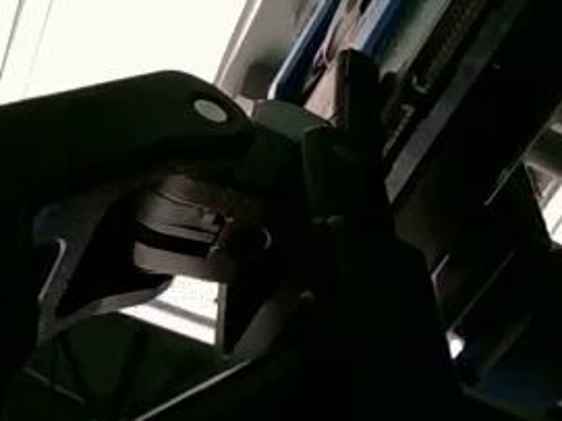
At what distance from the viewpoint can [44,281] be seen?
94 mm

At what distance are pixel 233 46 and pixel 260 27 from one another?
2.2 centimetres

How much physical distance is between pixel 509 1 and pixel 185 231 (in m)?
0.06

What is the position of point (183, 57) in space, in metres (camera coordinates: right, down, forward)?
(-0.056, -0.090, 0.489)

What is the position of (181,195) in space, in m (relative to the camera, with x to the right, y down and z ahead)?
(-0.013, -0.002, 0.107)

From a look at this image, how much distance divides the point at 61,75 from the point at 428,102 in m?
0.41

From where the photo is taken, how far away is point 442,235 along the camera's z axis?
0.14 metres

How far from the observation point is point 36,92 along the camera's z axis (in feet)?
1.68

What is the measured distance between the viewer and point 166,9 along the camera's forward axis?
47.4cm

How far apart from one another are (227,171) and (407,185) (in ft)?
0.12

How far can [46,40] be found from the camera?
49.2cm

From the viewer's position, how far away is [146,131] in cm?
10.1

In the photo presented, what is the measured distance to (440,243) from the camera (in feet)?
0.45

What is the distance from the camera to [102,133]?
9.8cm

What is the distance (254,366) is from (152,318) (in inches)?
20.53

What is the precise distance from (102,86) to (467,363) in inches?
2.67

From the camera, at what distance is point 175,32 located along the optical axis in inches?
18.94

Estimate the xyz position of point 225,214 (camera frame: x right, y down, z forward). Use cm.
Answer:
(-0.7, 0.1, 11.1)
